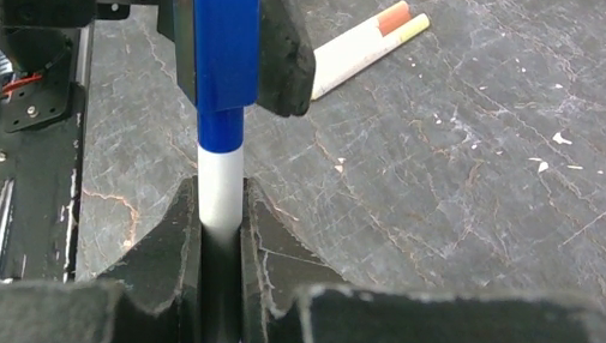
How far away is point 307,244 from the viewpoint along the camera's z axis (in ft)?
1.153

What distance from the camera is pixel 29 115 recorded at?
0.470m

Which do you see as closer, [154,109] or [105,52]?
[154,109]

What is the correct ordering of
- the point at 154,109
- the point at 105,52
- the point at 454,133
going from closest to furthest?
the point at 454,133 < the point at 154,109 < the point at 105,52

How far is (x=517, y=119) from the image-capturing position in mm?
375

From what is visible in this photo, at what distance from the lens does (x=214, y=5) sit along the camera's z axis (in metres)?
0.082

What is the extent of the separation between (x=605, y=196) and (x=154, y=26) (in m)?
0.420

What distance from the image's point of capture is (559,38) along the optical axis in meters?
0.408

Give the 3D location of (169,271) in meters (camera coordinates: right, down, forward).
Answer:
(-0.021, 0.016, 0.081)

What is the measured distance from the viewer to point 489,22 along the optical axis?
0.432 meters

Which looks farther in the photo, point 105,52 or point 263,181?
point 105,52

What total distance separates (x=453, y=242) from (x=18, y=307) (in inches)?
12.72

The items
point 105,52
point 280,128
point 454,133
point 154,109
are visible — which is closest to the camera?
point 454,133

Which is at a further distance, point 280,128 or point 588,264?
point 280,128

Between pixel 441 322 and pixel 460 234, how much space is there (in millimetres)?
314

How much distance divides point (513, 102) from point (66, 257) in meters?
0.347

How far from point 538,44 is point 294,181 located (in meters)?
0.210

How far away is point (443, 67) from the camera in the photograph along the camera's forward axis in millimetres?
415

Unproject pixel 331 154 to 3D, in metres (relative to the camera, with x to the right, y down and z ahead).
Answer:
(0.020, -0.013, 0.388)

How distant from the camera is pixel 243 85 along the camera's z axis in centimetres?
9.1

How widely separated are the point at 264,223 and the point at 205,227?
0.040 feet

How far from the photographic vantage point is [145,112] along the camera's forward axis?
1.490 ft

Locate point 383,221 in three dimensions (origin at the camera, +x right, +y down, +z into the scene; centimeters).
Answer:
(5.0, 3.2, 35.1)
